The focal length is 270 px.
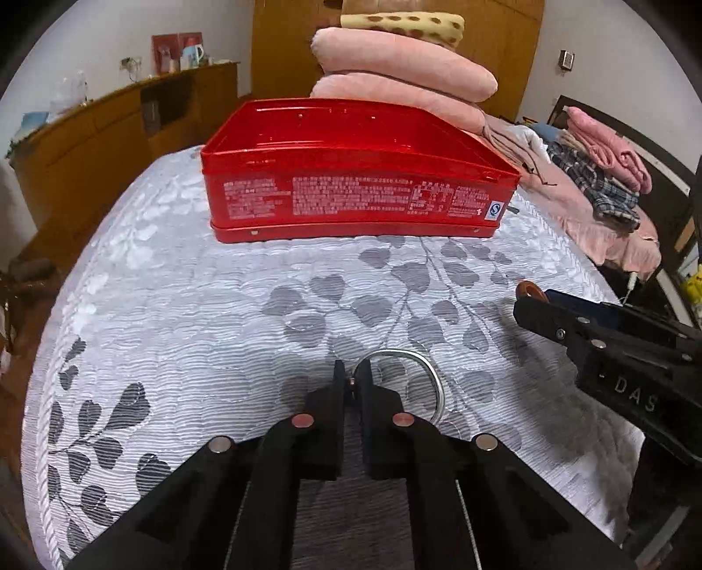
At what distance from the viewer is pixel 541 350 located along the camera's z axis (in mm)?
147

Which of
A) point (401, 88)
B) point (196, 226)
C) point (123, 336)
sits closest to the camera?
point (123, 336)

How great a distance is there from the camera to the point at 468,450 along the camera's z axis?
0.217 feet

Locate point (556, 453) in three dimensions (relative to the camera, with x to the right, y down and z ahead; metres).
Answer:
(0.117, 0.088, 0.101)

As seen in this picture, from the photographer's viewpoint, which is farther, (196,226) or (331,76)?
(331,76)

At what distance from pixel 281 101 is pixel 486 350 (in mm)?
354

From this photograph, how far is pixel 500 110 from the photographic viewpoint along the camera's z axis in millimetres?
2308

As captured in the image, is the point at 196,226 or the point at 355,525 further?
the point at 196,226

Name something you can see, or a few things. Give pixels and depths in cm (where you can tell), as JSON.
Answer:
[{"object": "red tin", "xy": [356, 197], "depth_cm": 16.9}, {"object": "silver bangle", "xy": [435, 381]}, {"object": "grey leaf-patterned bedspread", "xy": [184, 316], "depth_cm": 13.4}]

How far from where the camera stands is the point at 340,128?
0.318m

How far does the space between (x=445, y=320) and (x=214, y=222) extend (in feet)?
0.540

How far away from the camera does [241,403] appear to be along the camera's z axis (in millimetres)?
109

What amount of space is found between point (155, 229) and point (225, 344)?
14.0cm

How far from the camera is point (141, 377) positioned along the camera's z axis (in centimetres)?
10.5

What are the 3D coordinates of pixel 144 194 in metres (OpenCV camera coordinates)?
(-0.228, -0.115, 0.215)

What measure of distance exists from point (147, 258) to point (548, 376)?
292 mm

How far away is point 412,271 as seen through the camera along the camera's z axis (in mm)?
178

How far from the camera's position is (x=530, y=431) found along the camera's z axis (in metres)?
0.111
